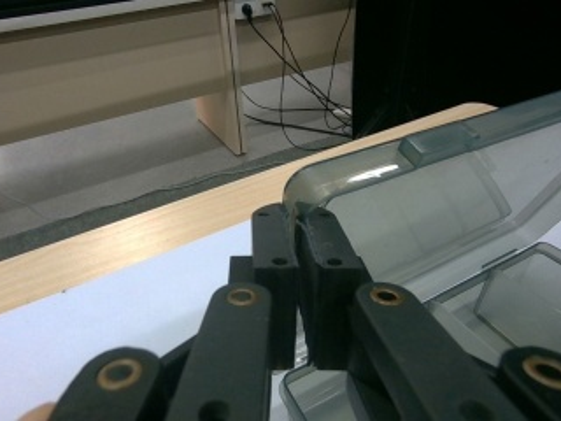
is the camera less than 3 ft away from pixel (111, 214)
nope
Determine whether pixel (311, 55) is positioned at a distance of less than 8 ft from the camera.
yep
Depth-wise, which is further back, pixel (58, 239) or pixel (41, 202)?
pixel (41, 202)
Give the 3D distance separating pixel (183, 165) and pixel (137, 274).
roughly 5.0 ft
Work out whether pixel (137, 274) or pixel (135, 249) is the more distant one.
pixel (135, 249)
From the camera, how far is pixel (183, 165)?
roughly 5.8 ft
Distance from pixel (58, 239) to pixel (111, 214)?
roughly 0.7 ft
